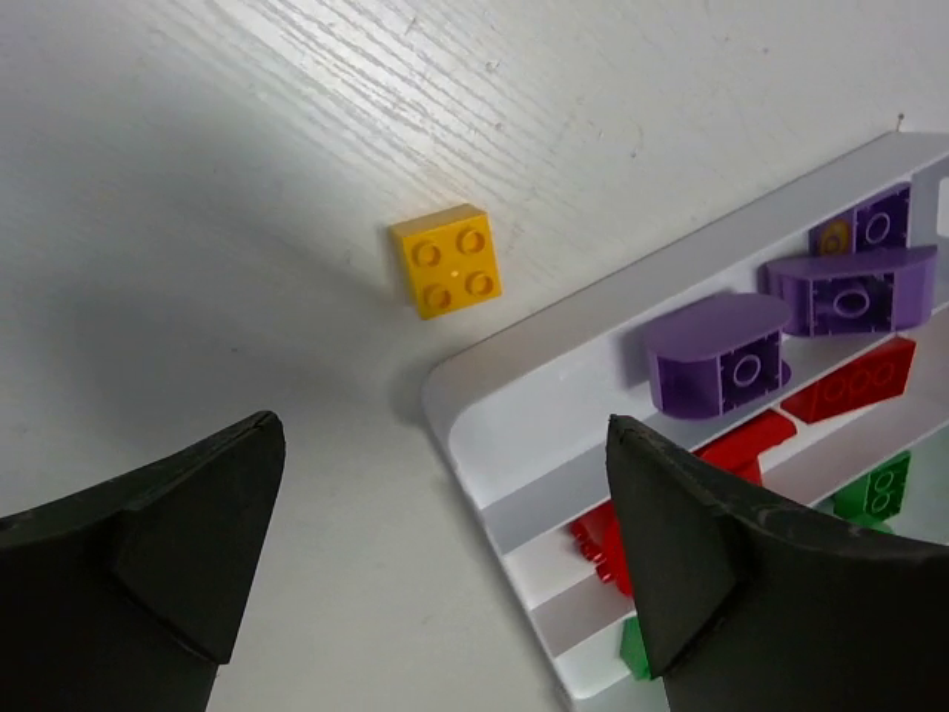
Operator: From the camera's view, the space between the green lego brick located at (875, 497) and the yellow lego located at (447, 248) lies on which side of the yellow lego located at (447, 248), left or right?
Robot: right
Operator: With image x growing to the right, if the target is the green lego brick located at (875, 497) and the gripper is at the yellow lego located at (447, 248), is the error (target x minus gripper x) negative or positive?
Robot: positive
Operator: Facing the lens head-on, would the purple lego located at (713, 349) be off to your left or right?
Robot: left
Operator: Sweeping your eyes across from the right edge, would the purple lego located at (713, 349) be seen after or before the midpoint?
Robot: before
